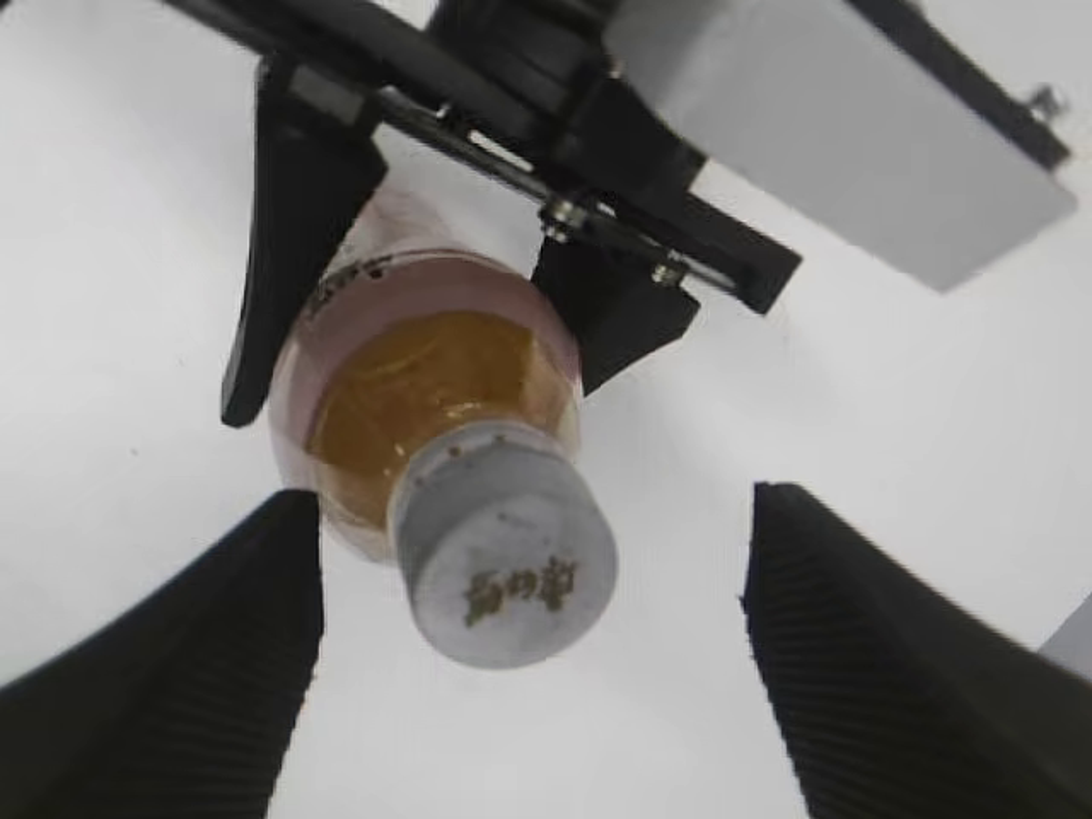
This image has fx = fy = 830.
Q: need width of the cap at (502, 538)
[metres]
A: 0.026 metres
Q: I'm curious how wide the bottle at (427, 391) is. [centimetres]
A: 5.6 centimetres
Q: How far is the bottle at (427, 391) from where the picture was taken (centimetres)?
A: 13.1 centimetres
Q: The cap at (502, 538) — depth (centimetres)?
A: 10.4 centimetres
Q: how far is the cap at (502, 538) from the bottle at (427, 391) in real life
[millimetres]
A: 35 millimetres
